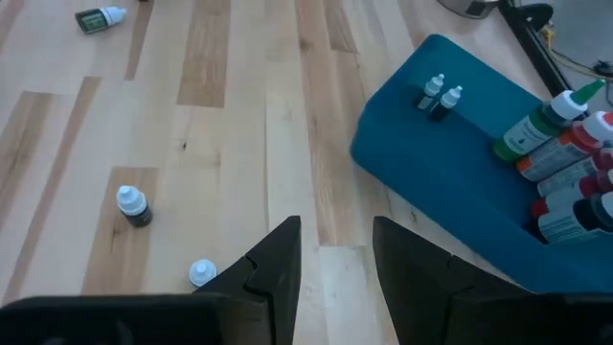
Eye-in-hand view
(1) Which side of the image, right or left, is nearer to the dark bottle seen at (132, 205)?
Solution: Left
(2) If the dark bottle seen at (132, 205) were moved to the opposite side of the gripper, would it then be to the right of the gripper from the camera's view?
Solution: Yes
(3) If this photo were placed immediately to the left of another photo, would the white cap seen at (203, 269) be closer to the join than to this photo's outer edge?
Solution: No
